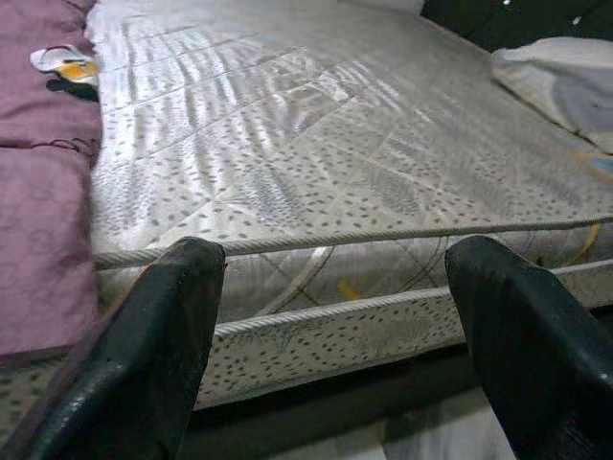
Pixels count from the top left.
What distance is the point at column 231, row 98 from the camera at? Tell me briefly.
Approximately 56.9 cm.
Out of the point at column 268, row 29 and the mattress at column 363, row 182, which is closer in? Tell me briefly.
The mattress at column 363, row 182 sits closer.
Work out whether the point at column 158, row 51 or the point at column 209, row 198 is the more distant one. Tell me briefly.
The farther one is the point at column 158, row 51.
Is the point at column 203, row 154 less than 70 cm from the camera? (Y/N)
Y
